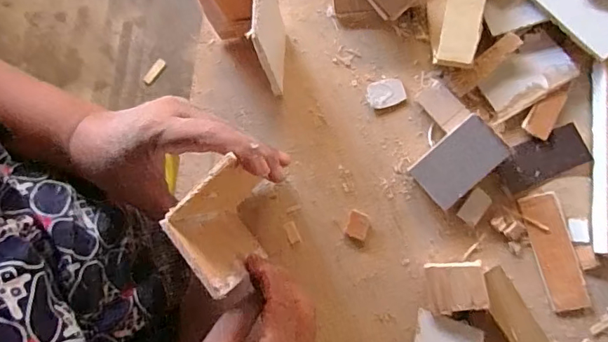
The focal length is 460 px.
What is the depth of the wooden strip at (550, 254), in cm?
38.5
